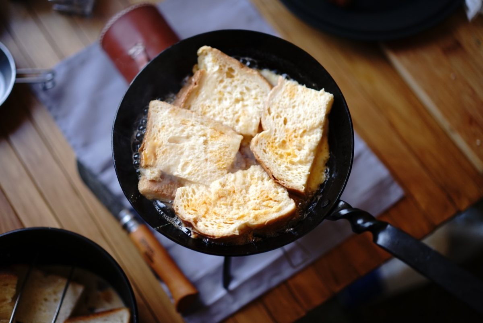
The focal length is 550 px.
Question: How long does the knife on cloth measure from end to end? Answer in mm.
Answer: 198 millimeters

Question: What would a ruler say the bread slice at (234, 204) is, lengthwise? Answer in mm.
Answer: 105 millimeters

Question: How broad is the saucepan handle at (36, 77)? Answer in mm.
Answer: 17 millimeters

Question: Tell me how wide the black pan rim at (250, 245) is. Answer in mm.
Answer: 219 millimeters

